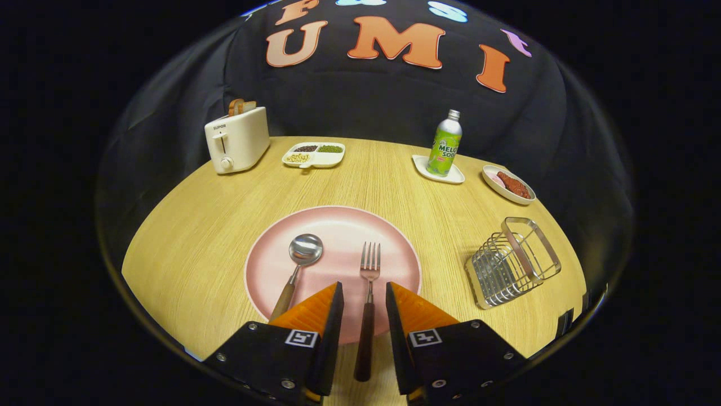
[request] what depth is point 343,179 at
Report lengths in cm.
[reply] Close to 38.1 centimeters.
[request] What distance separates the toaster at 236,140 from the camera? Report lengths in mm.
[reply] About 309 millimeters.
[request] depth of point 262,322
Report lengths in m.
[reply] 0.140 meters or so.
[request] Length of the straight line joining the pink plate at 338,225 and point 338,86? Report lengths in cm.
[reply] ~61.6 centimeters
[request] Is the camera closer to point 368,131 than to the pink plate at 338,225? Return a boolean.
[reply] False
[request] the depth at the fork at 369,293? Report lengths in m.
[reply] The camera is 0.177 meters from the fork at 369,293.
